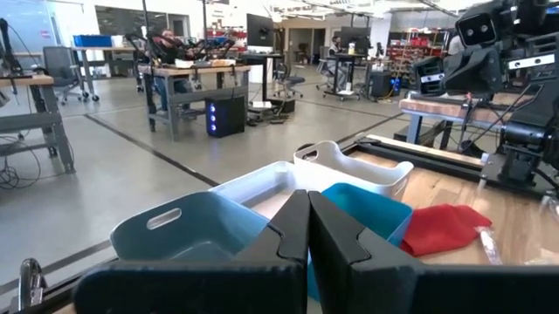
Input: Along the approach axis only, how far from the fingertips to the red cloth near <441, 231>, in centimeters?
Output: 29.2 cm.
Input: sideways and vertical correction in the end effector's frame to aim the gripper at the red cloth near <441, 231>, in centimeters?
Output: Right 24.8 cm, down 21.0 cm.
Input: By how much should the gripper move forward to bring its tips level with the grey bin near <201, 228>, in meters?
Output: 0.253 m.
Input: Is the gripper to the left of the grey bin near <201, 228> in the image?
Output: No.
